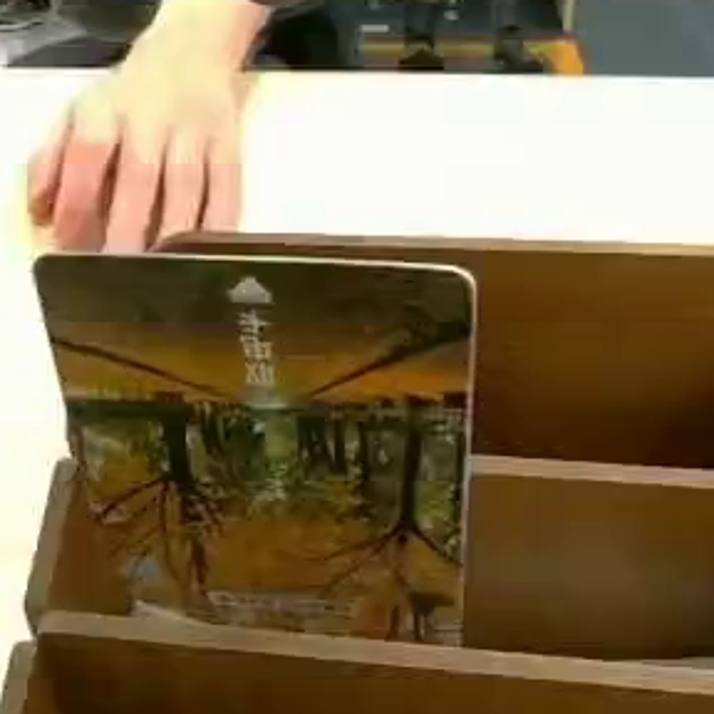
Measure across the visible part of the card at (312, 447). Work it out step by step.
Actual size ≈ 5.1 cm
Opposite edges: (67, 435), (470, 455)
Size in the image = √((470 - 67)² + (455 - 435)²) = 403 px
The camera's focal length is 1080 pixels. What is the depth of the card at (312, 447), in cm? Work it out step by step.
Depth = focal length · actual size / size in the image = 1080 · 5.1 / 403 = 13.7 cm
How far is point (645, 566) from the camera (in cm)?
13.7
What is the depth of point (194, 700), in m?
0.131
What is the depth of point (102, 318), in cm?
12.7
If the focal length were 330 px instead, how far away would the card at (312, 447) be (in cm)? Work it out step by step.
Depth = focal length · actual size / size in the image = 330 · 5.1 / 403 = 4.2 cm
